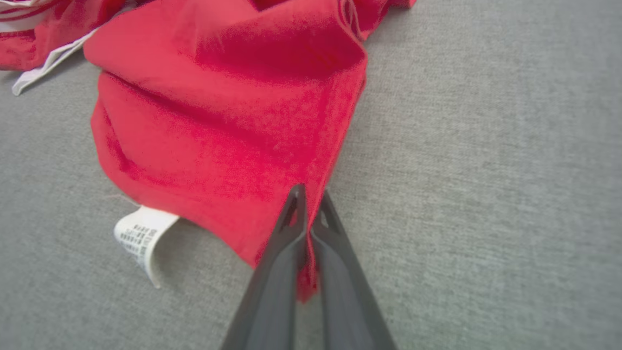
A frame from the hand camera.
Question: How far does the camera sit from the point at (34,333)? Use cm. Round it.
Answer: 10 cm

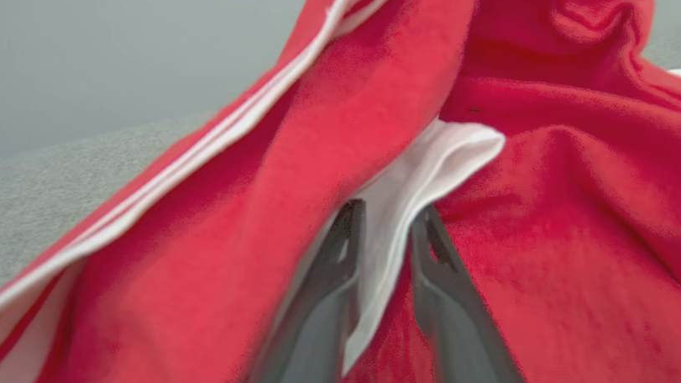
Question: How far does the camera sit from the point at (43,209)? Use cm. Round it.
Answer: 17 cm

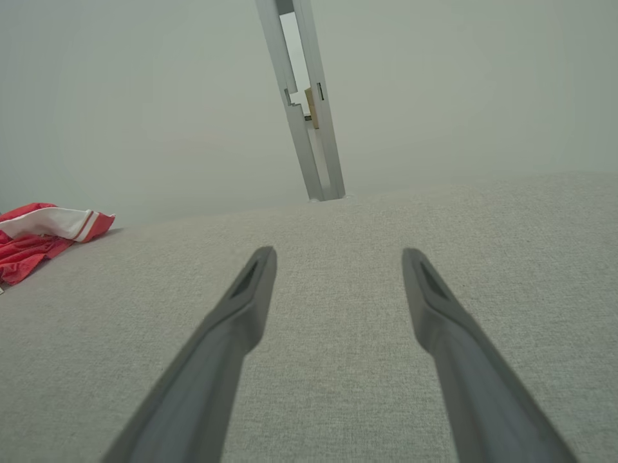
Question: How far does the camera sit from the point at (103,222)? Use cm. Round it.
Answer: 56 cm

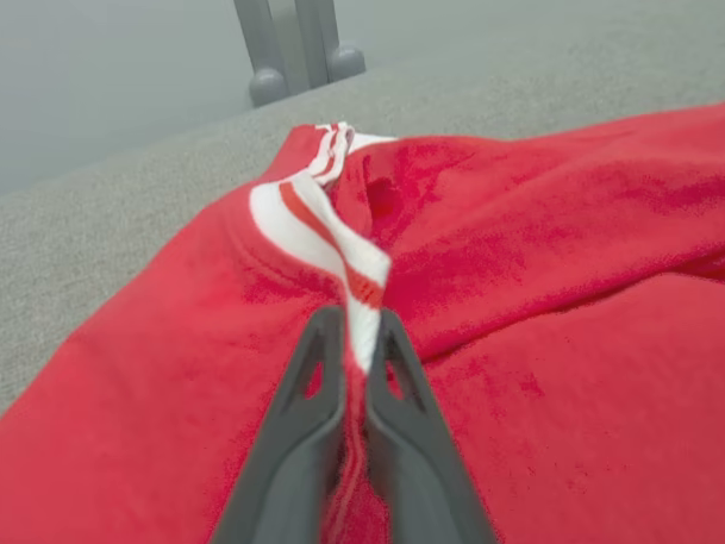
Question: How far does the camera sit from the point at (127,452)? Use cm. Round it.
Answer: 13 cm

